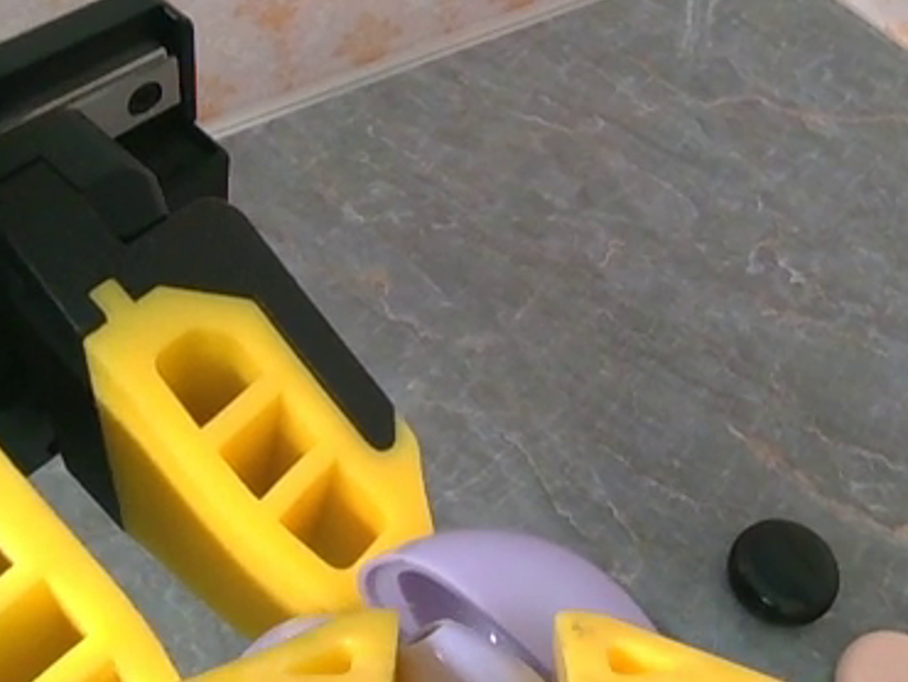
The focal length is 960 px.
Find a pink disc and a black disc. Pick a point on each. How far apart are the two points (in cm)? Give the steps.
Pink disc: pixel (892, 673), depth ≈ 40.1 cm
Black disc: pixel (781, 567), depth ≈ 43.0 cm
Difference in the image plane ≈ 5.3 cm
Depth difference = 43.0 - 40.1 = 2.9 cm
Total distance = √(difference in the image plane² + depth difference²) = √(5.3² + 2.9²) = 6.0 cm
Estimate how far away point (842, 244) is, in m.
0.581
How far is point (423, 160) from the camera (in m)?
0.640
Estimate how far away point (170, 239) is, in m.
0.117
